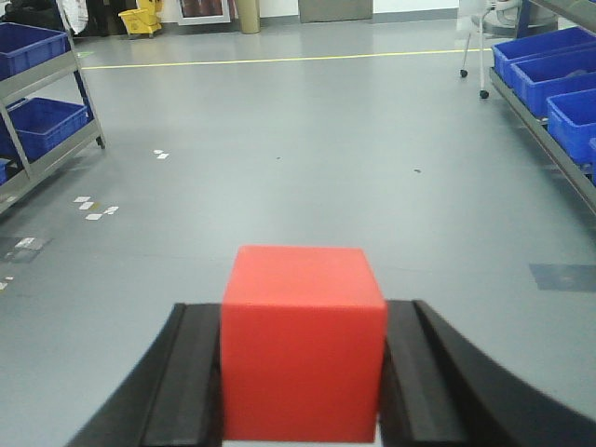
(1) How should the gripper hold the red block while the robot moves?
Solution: Keep a steady, even grip on its opposite sides so it doesn't slip.
(2) Tell me the distance from the camera to pixel <70, 163>. A rough figure will do.
Solution: I'd say 259 cm.
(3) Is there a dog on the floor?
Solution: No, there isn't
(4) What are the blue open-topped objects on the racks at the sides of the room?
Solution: Plastic storage bins
(5) Is the red block at <303, 345> located more distant from the camera compared to pixel <275, 82>? Yes or no?
Solution: no
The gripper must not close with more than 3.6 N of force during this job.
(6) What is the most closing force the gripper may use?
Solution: 3.6 N
